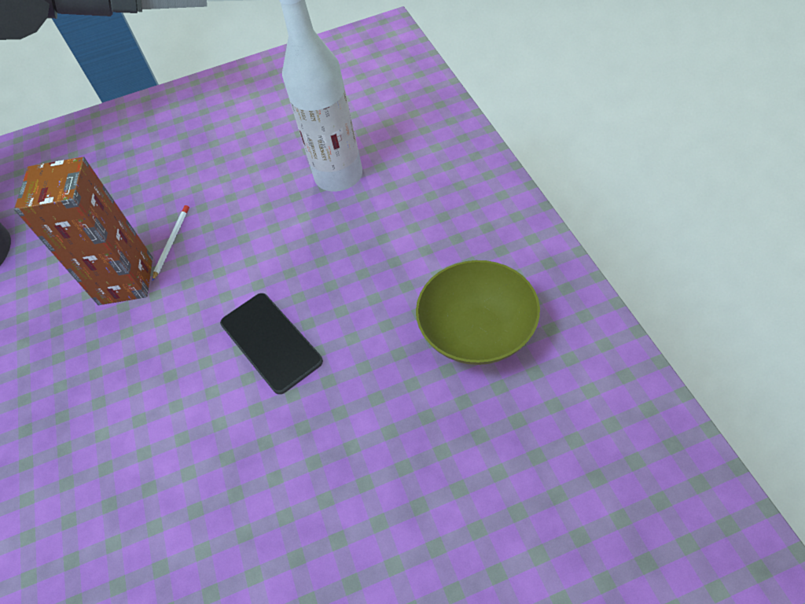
How far is it from pixel (330, 133) over to the box at (85, 230)?
Answer:
Looks like 335 mm.
Is the bowl at (477, 311) out past 1000 mm from the camera?
Answer:
no
Looking at this photo, would you say the pencil at (170, 241) is nearer to the camera than the phone at (271, 343)?
Answer:
no
Camera-to-pixel (316, 200) range?
Answer:
Roughly 963 mm from the viewpoint.
how far away is pixel (325, 465) from the camera in this shot
Answer:
721 mm or so.
Is the distance from the camera to pixel (348, 160) greater than the distance to the box at (85, 230)?
Answer:
yes
